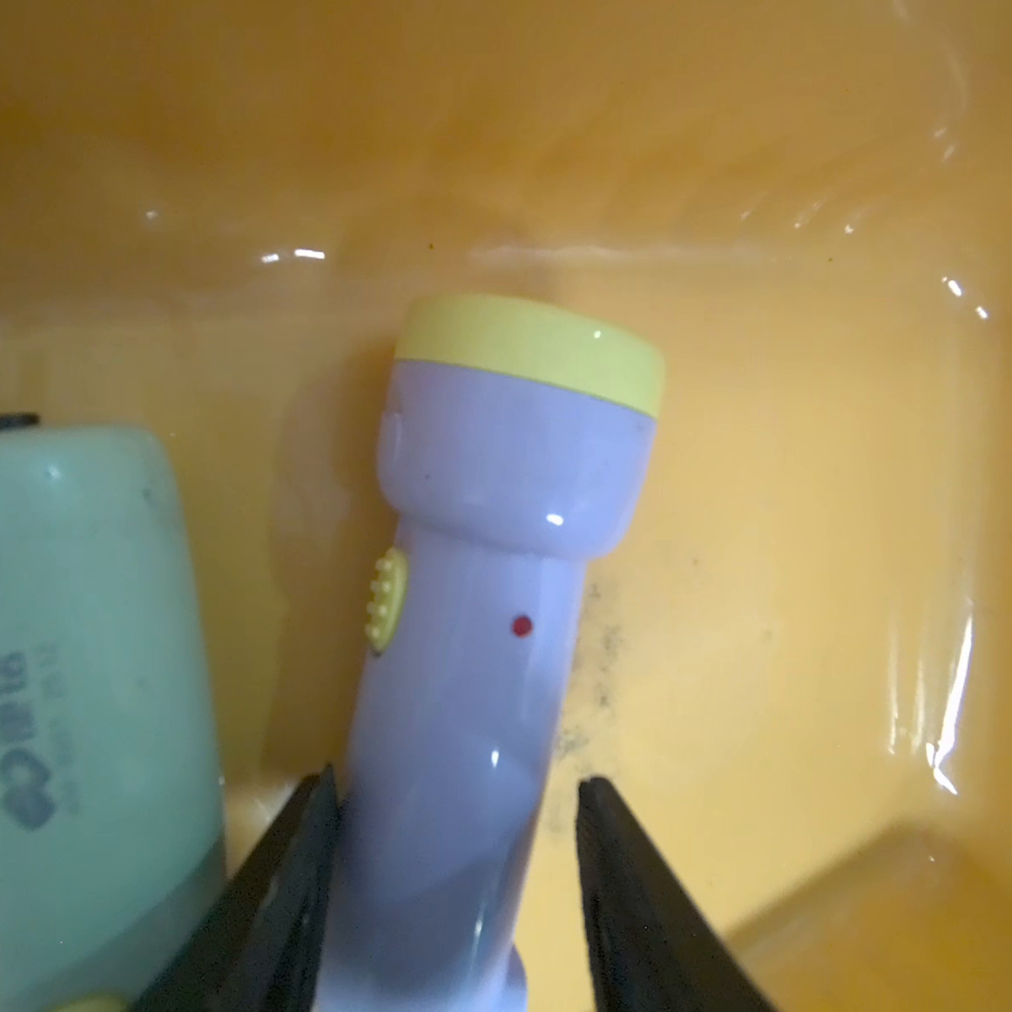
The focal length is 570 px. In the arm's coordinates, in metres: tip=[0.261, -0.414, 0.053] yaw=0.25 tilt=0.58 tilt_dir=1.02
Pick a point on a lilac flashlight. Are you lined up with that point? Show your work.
Lilac flashlight: at (484, 615)
Spot straight below the gripper: (466, 812)
Gap right in the picture ≈ 0.000 m
Gap up in the picture ≈ 0.033 m
Picture right, in the arm's axes = (cos(yaw), sin(yaw)) = (cos(0.25), sin(0.25)) = (0.969, 0.247)
Picture up, in the arm's axes = (-sin(yaw), cos(yaw)) = (-0.247, 0.969)
Move = gap right * picture right + gap up * picture up = 0.000 * (0.969, 0.247) + 0.033 * (-0.247, 0.969) = (-0.008, 0.032) m
New position = tip + move = (0.261, -0.414) + (-0.008, 0.032) = (0.253, -0.382) m
Distance to move = sqrt((-0.008)^2 + 0.032^2) = 0.033 m
Lined up (within 0.02 m)? 0.033 >= 0.02, so no
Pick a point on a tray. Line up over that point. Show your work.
Tray: at (904, 527)
Spot straight below the gripper: (466, 812)
Gap right in the picture ≈ 0.167 m
Gap up in the picture ≈ 0.032 m
Picture right, in the arm's axes = (cos(yaw), sin(yaw)) = (cos(0.25), sin(0.25)) = (0.969, 0.247)
Picture up, in the arm's axes = (-sin(yaw), cos(yaw)) = (-0.247, 0.969)
Move = gap right * picture right + gap up * picture up = 0.167 * (0.969, 0.247) + 0.032 * (-0.247, 0.969) = (0.154, 0.072) m
New position = tip + move = (0.261, -0.414) + (0.154, 0.072) = (0.415, -0.342) m
Distance to move = sqrt(0.154^2 + 0.072^2) = 0.170 m
Already lined up (within 0.02 m)? 0.170 >= 0.02, so no
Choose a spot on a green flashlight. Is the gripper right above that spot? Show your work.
Green flashlight: at (29, 632)
Spot straight below the gripper: (466, 812)
Gap right in the picture ≈ -0.056 m
Gap up in the picture ≈ 0.038 m
Picture right, in the arm's axes = (cos(yaw), sin(yaw)) = (cos(0.25), sin(0.25)) = (0.969, 0.247)
Picture up, in the arm's axes = (-sin(yaw), cos(yaw)) = (-0.247, 0.969)
Move = gap right * picture right + gap up * picture up = -0.056 * (0.969, 0.247) + 0.038 * (-0.247, 0.969) = (-0.064, 0.023) m
New position = tip + move = (0.261, -0.414) + (-0.064, 0.023) = (0.197, -0.391) m
Distance to move = sqrt((-0.064)^2 + 0.023^2) = 0.068 m
Lined up (within 0.02 m)? 0.068 >= 0.02, so no
